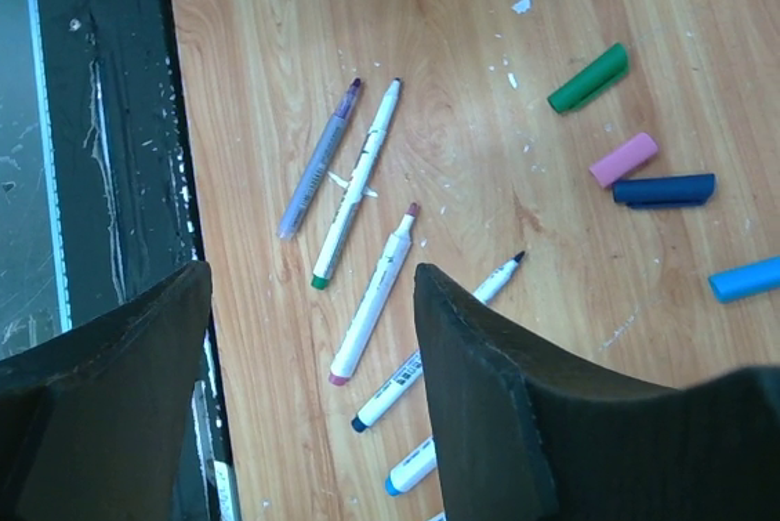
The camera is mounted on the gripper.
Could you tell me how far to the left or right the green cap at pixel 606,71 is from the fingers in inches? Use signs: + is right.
+5.5
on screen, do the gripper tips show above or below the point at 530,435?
above
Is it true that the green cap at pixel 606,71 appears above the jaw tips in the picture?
yes
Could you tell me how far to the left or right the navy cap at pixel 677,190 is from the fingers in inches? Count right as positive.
+6.5
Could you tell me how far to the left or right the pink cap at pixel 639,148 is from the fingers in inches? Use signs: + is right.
+6.0
